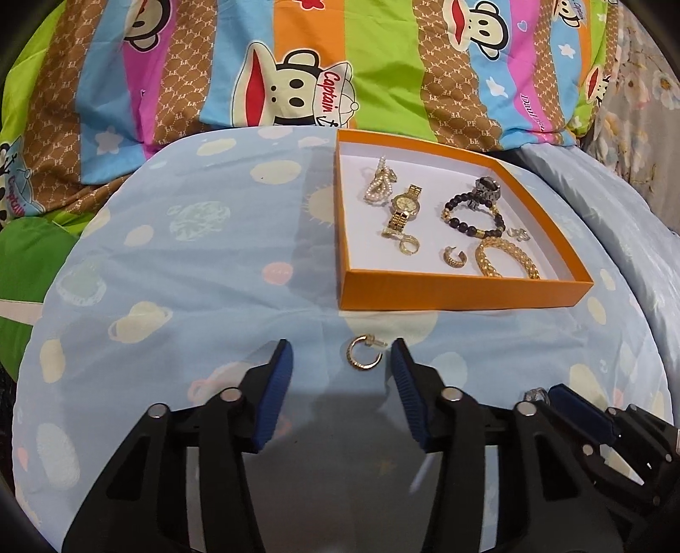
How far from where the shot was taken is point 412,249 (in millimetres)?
180

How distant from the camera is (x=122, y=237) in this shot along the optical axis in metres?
0.164

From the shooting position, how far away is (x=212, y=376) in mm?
111

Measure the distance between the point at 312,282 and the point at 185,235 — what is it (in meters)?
0.107

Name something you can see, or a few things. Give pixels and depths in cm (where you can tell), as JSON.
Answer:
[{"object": "blue bedsheet", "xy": [178, 297], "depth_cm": 13.6}, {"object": "gold hoop earring", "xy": [361, 353]}]

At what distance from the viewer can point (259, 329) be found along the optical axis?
5.15 inches

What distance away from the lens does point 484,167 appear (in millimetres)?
277

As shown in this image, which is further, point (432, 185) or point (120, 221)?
point (432, 185)

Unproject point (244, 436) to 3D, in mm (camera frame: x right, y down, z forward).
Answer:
(-27, 46, 61)

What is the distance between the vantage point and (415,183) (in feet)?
0.808

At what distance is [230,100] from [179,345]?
1.335 ft

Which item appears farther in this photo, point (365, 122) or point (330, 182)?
point (365, 122)

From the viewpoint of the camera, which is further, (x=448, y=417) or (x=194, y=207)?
(x=194, y=207)

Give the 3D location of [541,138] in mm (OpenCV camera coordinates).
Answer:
(471, -322, 409)

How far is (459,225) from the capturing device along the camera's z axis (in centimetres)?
20.1

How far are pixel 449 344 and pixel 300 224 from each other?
13.0 cm

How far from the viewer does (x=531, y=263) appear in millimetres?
180

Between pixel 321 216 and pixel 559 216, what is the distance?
1.105ft
